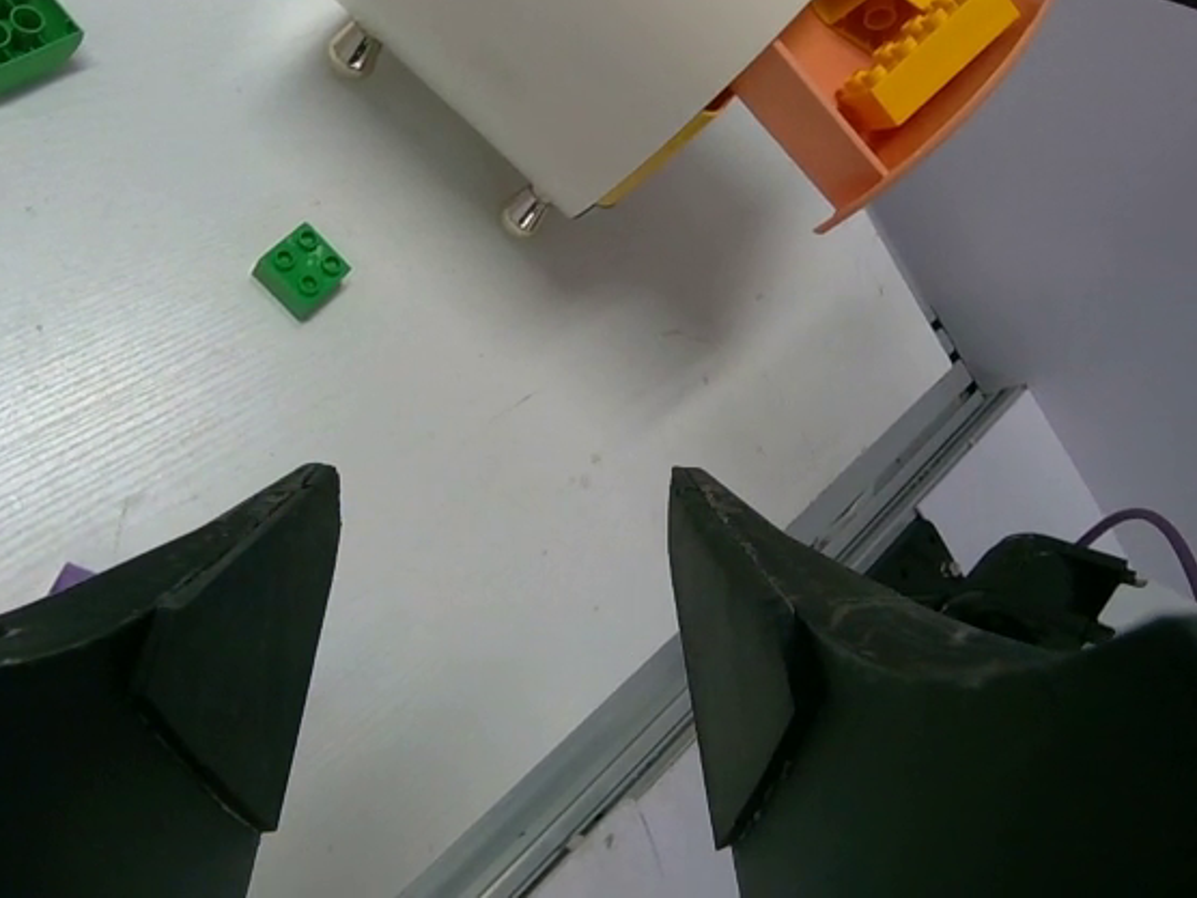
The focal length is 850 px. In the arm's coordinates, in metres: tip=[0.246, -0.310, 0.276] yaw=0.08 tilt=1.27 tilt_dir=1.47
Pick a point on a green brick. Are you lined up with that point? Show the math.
Green brick: at (9, 35)
Spot straight below the gripper: (220, 602)
Gap right in the image ~ -0.121 m
Gap up in the image ~ 0.226 m
Image right, in the arm's axes = (cos(yaw), sin(yaw)) = (cos(0.08), sin(0.08)) = (0.997, 0.080)
Image up, in the arm's axes = (-sin(yaw), cos(yaw)) = (-0.080, 0.997)
Move = gap right * image right + gap up * image up = -0.121 * (0.997, 0.080) + 0.226 * (-0.080, 0.997) = (-0.139, 0.216) m
New position = tip + move = (0.246, -0.310) + (-0.139, 0.216) = (0.107, -0.094) m
Length of the move = sqrt((-0.139)**2 + 0.216**2) = 0.257 m
Lined up (within 0.02 m)? 0.257 >= 0.02, so no
